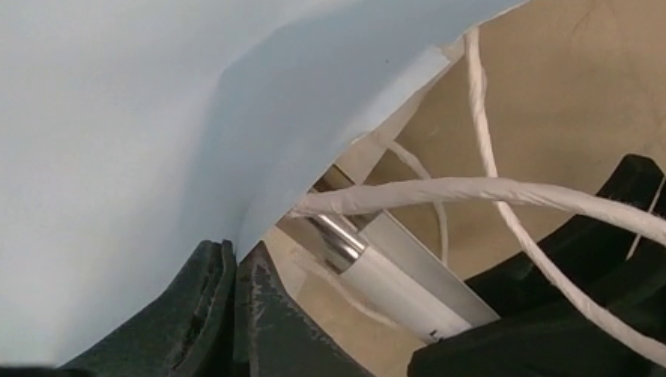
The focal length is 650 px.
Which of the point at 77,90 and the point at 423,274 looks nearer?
the point at 77,90

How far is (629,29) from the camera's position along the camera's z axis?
408 mm

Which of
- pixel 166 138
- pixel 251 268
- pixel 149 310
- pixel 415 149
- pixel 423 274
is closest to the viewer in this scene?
pixel 149 310

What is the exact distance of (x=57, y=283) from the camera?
24.8 centimetres

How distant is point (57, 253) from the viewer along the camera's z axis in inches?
9.69

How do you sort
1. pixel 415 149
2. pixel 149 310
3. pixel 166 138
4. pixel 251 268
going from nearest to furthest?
pixel 149 310
pixel 251 268
pixel 166 138
pixel 415 149

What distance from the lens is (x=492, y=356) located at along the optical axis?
0.266 meters

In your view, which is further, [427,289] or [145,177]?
[427,289]

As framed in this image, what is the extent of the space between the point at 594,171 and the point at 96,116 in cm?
30.4

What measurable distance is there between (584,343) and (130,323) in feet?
0.664

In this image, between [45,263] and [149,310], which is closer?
[149,310]

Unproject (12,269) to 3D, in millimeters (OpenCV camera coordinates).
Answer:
(-127, 32, 246)

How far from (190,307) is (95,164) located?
161mm

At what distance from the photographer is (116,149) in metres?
0.240

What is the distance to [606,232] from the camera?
274mm

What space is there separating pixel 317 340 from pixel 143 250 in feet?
0.550

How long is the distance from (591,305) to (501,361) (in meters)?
0.048

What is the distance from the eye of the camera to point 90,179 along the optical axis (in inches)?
9.52

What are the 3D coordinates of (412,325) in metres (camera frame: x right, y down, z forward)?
(0.032, 0.056, 0.277)

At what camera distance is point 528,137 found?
0.392 m

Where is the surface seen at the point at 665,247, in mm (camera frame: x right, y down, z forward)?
(110, 19, 228)

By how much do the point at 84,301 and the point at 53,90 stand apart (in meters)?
0.083

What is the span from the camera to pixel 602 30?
1.315ft
